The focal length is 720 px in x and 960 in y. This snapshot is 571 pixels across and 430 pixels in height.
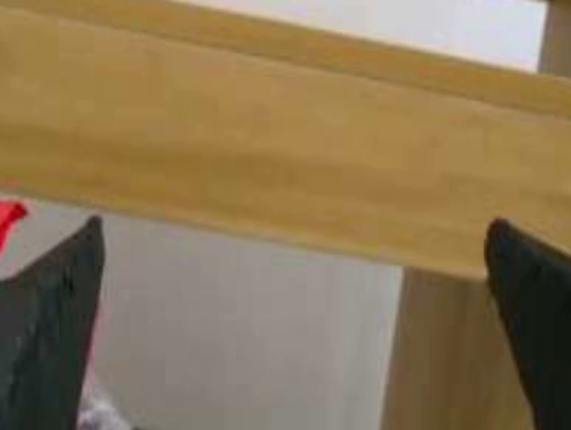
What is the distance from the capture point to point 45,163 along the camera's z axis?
345 mm

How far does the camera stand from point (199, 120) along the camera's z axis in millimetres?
352

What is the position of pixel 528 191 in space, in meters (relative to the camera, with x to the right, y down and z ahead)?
(0.124, -0.008, 0.375)

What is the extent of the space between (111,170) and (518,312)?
0.801ft

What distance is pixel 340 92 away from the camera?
0.357 metres

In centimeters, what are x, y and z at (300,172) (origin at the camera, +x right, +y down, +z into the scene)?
(0.7, -1.6, 36.2)

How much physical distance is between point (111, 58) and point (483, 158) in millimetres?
189

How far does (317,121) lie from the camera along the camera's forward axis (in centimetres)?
36.0

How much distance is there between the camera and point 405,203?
1.221 feet

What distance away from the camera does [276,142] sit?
35.9cm

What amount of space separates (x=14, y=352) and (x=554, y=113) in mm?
321

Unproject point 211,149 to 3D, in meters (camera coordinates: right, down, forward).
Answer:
(-0.036, -0.024, 0.355)

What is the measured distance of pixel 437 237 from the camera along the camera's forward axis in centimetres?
37.7

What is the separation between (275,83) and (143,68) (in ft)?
0.209

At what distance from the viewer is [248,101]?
1.157ft

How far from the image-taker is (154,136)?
35.0 centimetres
